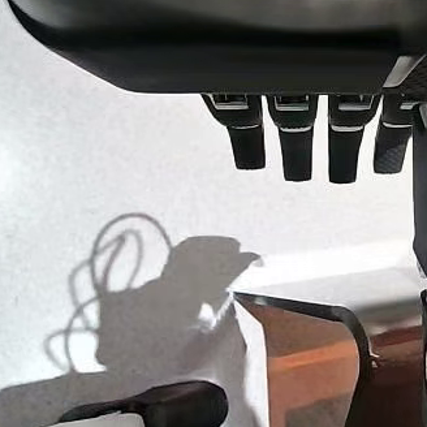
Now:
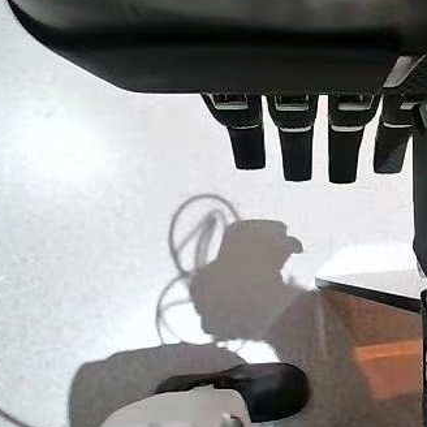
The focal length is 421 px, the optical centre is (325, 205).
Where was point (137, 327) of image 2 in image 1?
[33, 357]
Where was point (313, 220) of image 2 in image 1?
[228, 233]
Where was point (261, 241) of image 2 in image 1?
[173, 257]
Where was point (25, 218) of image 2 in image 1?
out of view
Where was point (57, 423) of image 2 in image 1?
out of view
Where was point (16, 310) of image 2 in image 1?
out of view
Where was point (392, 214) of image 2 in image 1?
[308, 223]
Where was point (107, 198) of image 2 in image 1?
out of view
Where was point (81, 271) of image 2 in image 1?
out of view
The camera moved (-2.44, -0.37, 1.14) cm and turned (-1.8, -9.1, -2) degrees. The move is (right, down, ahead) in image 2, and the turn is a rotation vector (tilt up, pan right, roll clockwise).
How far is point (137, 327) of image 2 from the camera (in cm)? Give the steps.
In image 1: (33, 357)
Lens distortion: small
Without the rotation = (33, 357) rotated by (1.8, 9.1, 2) degrees = (121, 321)
Shift in x = 121 − 137 = -16 px
Pixels from centre = 121 − 325 = -204 px
Depth = (focal length × move right − pixels from centre × move ahead) ÷ shift = (421 × (-2.44) − (-204) × 1.14) ÷ (-16) = (-1027.24 − (-232.56)) ÷ (-16) = -794.68 ÷ (-16) = 49.7 cm
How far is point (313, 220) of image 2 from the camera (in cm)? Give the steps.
In image 1: (228, 233)
Lens distortion: small
Without the rotation = (228, 233) rotated by (1.8, 9.1, 2) degrees = (296, 217)
Shift in x = 296 − 313 = -17 px
Pixels from centre = 296 − 325 = -29 px
Depth = (focal length × move right − pixels from centre × move ahead) ÷ shift = (421 × (-2.44) − (-29) × 1.14) ÷ (-17) = (-1027.24 − (-33.06)) ÷ (-17) = -994.18 ÷ (-17) = 58.5 cm
